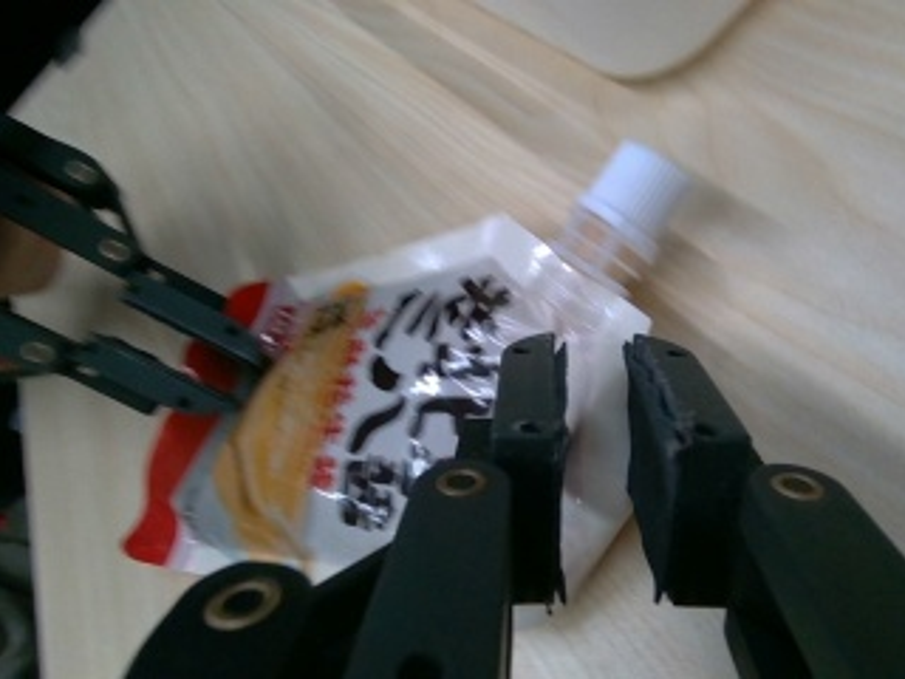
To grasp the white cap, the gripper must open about 1.8 centimeters.
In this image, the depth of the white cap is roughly 13.0 centimeters.
